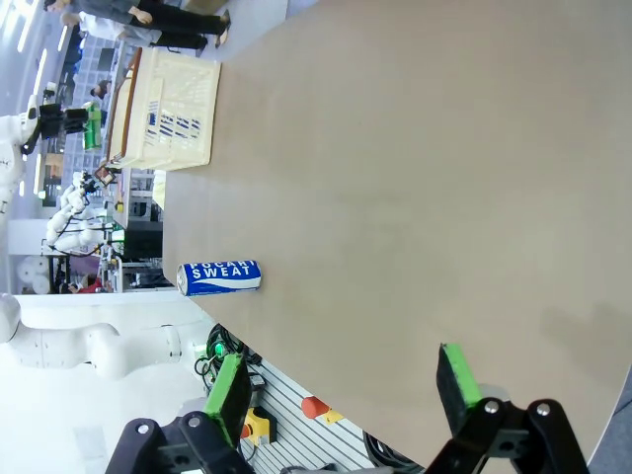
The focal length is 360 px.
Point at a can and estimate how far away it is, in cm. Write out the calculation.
Location: (213, 276)
Endpoints: (176, 280), (260, 276)
Size in the image = √((260 − 176)² + (280 − 276)²) = 84 px
Physical size ≈ 12.7 cm
Distance = focal length × physical size ÷ size in the image = 360 × 12.7 ÷ 84 = 54.4 cm
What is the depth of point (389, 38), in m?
0.34
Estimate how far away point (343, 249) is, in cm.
41.0
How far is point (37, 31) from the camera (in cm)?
313.5
